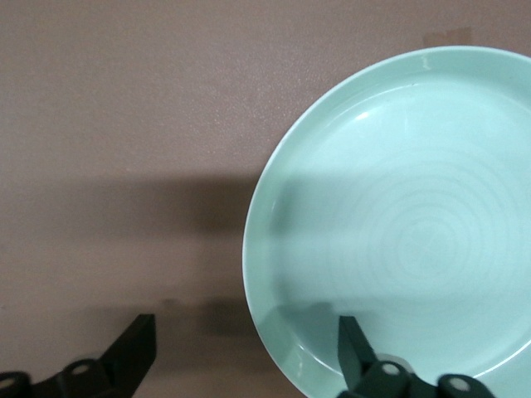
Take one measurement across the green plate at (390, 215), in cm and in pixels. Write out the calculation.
Physical size ≈ 14.7 cm
Edge pixels: (387, 60), (387, 354)
Apparent size = 354 − 60 = 294 px
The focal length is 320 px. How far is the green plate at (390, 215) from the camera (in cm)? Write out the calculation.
Distance from the camera = focal length × physical size ÷ apparent size = 320 × 14.7 ÷ 294 = 16.0 cm
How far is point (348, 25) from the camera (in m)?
0.145
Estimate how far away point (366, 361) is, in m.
0.114
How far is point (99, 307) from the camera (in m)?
0.164
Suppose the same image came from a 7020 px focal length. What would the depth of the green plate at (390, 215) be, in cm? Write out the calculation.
Distance from the camera = focal length × physical size ÷ apparent size = 7020 × 14.7 ÷ 294 = 351.0 cm
